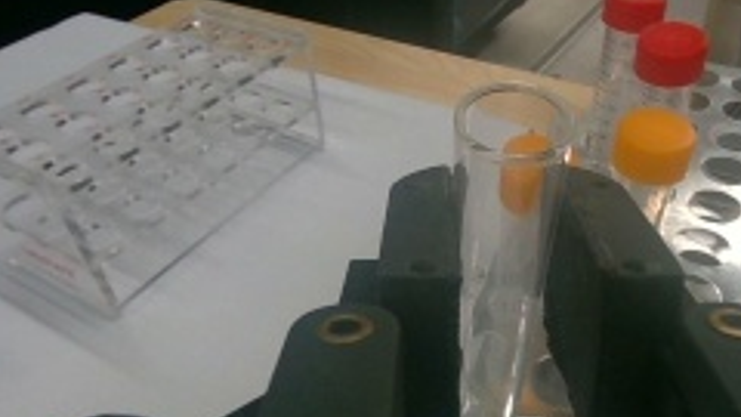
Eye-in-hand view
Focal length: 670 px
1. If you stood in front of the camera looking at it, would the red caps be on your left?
Yes
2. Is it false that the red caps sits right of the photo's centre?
No
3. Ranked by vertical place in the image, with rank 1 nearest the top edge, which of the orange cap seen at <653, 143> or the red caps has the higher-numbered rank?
The orange cap
